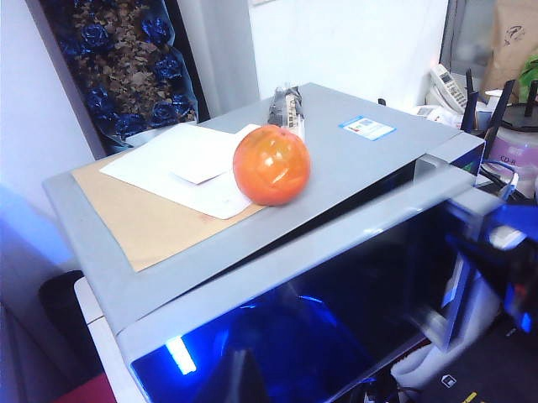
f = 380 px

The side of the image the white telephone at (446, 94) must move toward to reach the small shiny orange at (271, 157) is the left.
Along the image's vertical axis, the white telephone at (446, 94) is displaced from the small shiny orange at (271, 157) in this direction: up.
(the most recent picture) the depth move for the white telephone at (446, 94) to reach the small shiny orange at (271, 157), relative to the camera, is closer
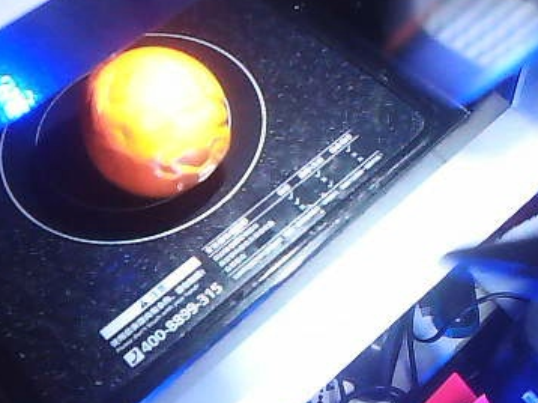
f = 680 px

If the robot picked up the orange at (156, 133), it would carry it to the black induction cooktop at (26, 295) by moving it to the left in the frame.
